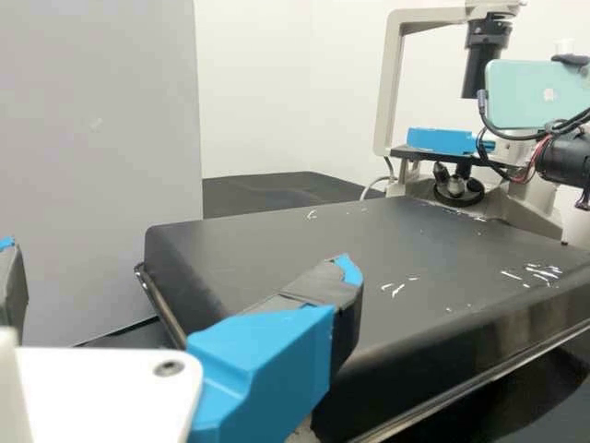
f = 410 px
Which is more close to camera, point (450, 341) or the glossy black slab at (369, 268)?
Point (450, 341).

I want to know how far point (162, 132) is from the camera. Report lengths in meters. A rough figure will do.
Estimated at 0.42 m.

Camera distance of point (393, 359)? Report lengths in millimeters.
I'd say 226 mm.

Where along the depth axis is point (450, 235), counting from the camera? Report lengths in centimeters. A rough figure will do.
41 cm, roughly.

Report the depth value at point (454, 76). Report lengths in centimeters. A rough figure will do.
Maybe 104 cm.

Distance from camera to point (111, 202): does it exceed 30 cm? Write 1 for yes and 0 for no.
1

